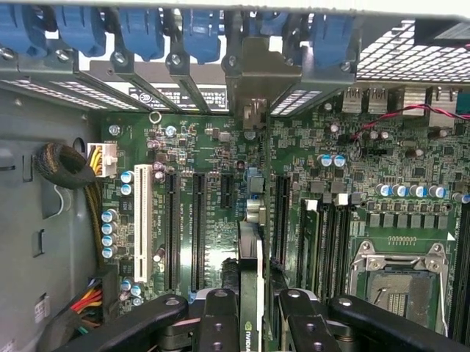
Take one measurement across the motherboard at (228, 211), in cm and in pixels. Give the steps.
True span ~ 27.4 cm
Edge pixels: (103, 203), (460, 226)
Span in pixels = sqrt((460 - 103)**2 + (226 - 203)**2) = 358 px
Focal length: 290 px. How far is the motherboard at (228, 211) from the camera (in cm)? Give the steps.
Depth = focal length * true span / span in pixels = 290 * 27.4 / 358 = 22.2 cm
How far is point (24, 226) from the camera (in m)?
0.149
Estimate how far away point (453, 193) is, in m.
0.218
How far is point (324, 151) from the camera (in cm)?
21.5
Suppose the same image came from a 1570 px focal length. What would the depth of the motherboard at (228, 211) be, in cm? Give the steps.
Depth = focal length * true span / span in pixels = 1570 * 27.4 / 358 = 120.2 cm
